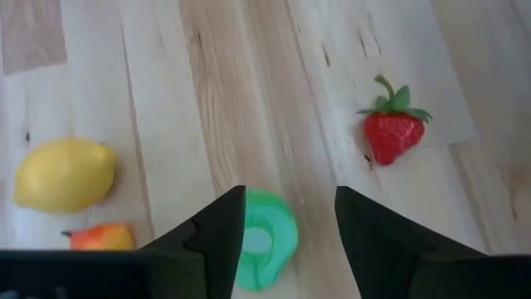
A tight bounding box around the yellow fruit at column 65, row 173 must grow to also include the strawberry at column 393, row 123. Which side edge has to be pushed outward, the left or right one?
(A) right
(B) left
(A) right
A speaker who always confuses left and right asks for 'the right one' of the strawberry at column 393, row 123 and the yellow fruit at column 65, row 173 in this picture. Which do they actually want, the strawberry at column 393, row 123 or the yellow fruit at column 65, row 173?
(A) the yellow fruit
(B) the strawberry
(A) the yellow fruit
